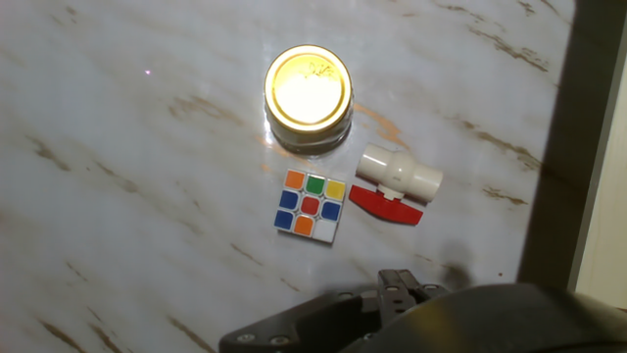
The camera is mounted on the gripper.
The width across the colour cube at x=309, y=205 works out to 54 mm.
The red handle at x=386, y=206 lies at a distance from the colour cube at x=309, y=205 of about 84 mm.
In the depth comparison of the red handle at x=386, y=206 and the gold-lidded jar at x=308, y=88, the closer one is the gold-lidded jar.
